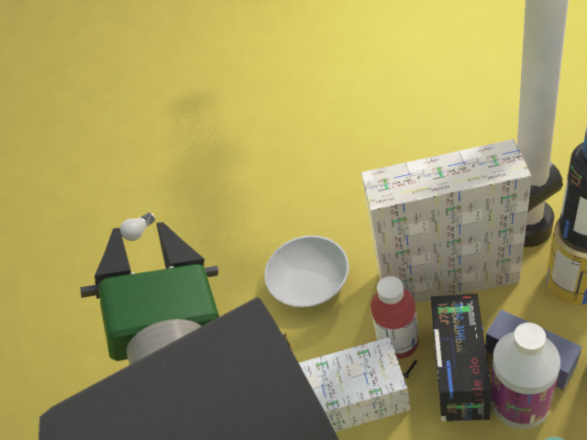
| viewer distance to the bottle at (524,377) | 67 cm |
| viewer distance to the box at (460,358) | 74 cm |
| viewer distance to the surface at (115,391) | 29 cm |
